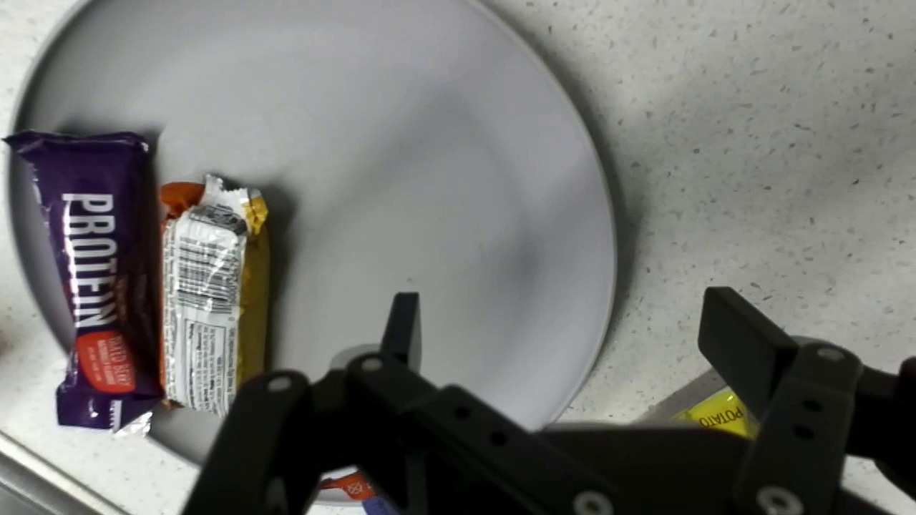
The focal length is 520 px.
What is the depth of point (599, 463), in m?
0.086
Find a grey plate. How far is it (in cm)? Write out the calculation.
Pixel: (376, 108)
Opposite edges: (19, 106), (614, 241)
Apparent size = sqrt((614 - 19)^2 + (241 - 106)^2) = 610 px
Physical size: about 24.6 cm
Depth = focal length * physical size / apparent size = 520 * 24.6 / 610 = 21.0 cm
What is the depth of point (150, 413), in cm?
25.7
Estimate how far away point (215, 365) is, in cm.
23.3
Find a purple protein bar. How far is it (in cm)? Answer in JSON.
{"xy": [90, 172], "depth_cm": 21.3}
